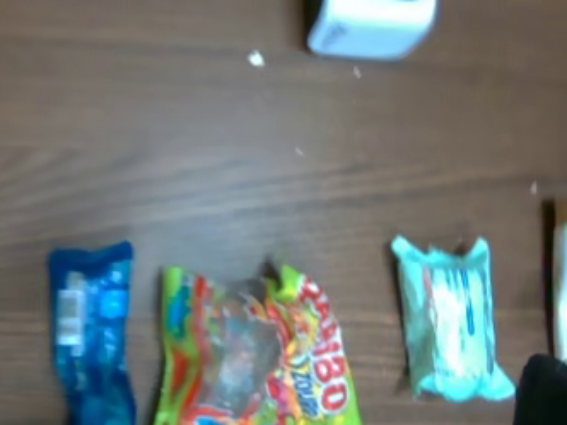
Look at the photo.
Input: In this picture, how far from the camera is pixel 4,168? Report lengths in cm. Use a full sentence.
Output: Pixel 4,168 appears at a camera distance of 38.4 centimetres.
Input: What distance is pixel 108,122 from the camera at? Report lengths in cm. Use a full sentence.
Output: The camera sees pixel 108,122 at a depth of 41.1 centimetres.
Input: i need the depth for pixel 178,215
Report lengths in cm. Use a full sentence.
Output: The depth of pixel 178,215 is 41.9 centimetres.
